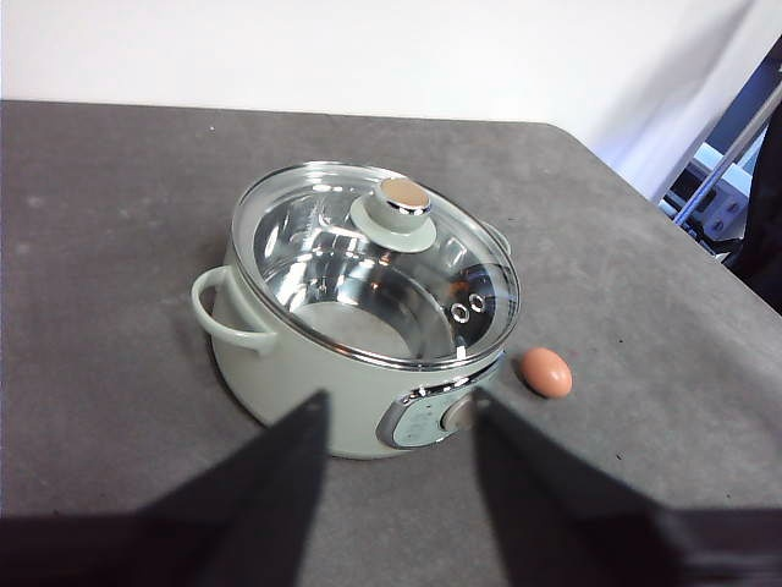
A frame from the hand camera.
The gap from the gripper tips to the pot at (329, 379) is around twenty-four centimetres.
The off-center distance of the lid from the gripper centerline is three centimetres to the left.
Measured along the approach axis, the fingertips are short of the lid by forty centimetres.
